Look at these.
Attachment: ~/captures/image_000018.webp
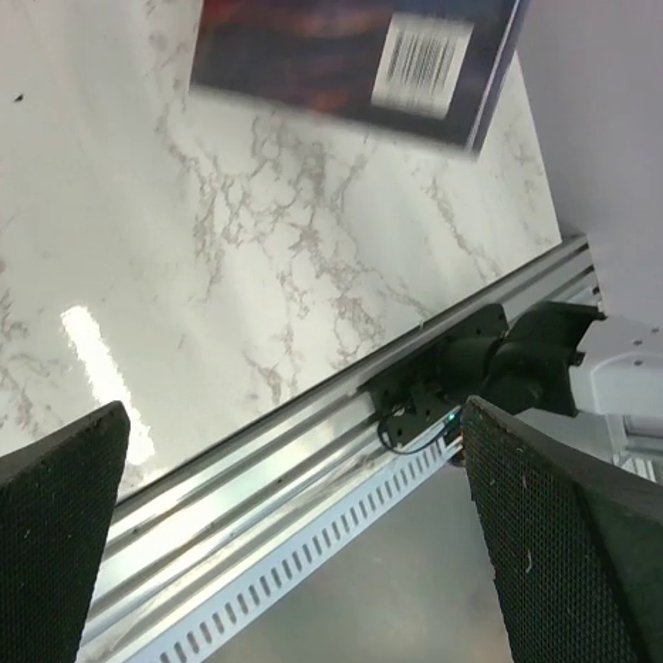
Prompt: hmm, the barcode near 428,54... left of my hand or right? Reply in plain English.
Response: Right, no doubt.

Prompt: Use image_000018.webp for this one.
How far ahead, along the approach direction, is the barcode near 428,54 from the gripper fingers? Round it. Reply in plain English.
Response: 17 cm ahead.

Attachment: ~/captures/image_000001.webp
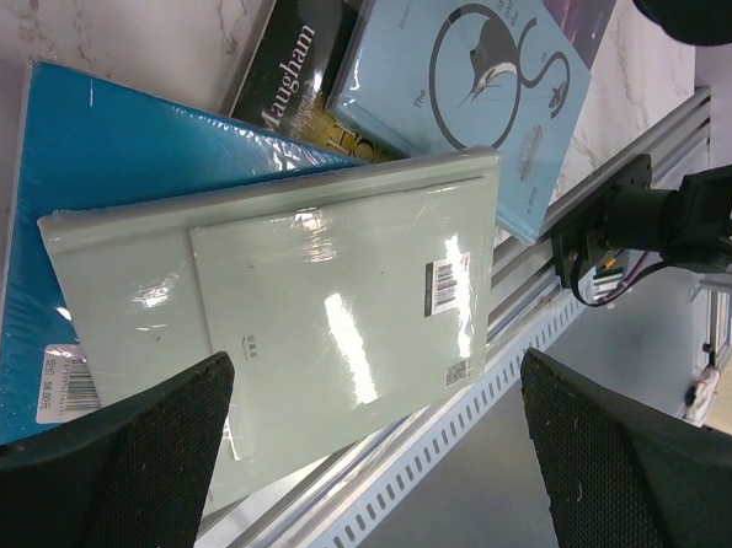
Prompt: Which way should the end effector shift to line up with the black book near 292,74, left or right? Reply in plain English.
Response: Easy: left.

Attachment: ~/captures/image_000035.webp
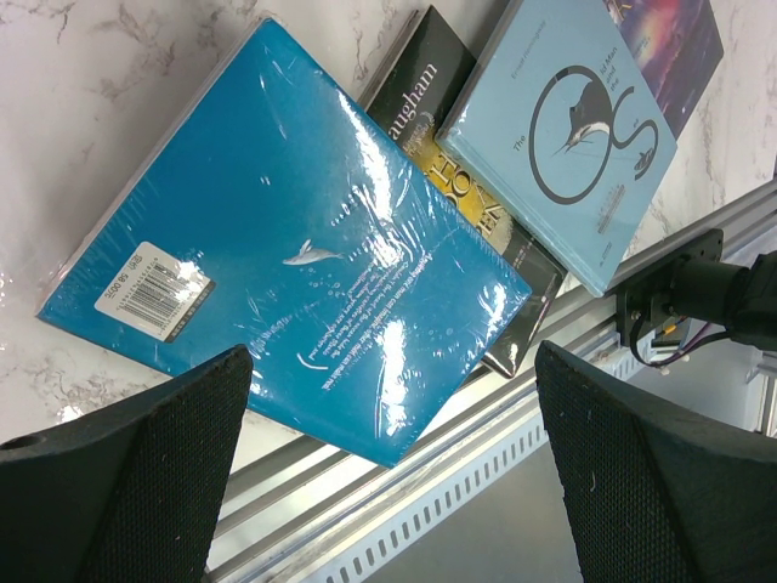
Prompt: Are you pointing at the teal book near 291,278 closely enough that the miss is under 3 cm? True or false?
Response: false

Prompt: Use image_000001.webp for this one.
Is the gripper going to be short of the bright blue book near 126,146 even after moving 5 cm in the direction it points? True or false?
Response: true

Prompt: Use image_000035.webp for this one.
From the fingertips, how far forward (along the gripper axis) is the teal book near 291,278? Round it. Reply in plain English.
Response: The teal book near 291,278: 7 cm.

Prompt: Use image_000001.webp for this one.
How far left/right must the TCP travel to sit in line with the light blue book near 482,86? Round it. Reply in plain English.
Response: It comes to 7 cm right.

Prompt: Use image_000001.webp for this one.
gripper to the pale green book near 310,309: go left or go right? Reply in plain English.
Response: Left, as far as I can tell.

